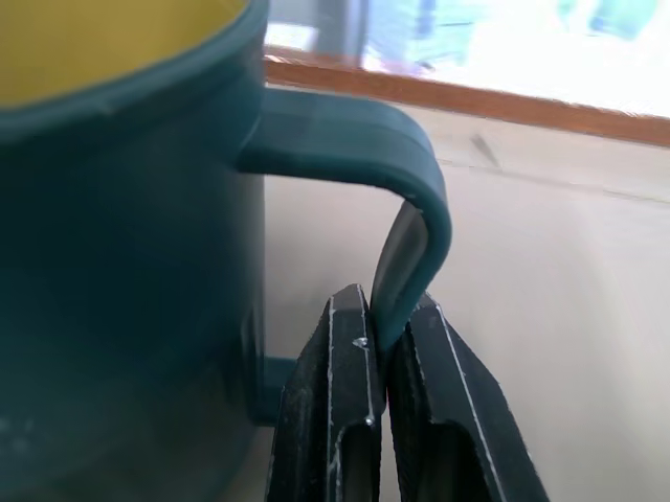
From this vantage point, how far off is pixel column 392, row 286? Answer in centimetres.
6.9 cm
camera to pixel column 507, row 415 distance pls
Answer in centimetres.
6.1 cm
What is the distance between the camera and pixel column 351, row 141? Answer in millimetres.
60 mm
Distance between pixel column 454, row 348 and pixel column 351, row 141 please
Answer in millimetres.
38 mm
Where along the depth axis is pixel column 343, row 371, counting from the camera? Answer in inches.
2.5 in
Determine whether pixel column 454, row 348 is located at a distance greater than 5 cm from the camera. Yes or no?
Yes
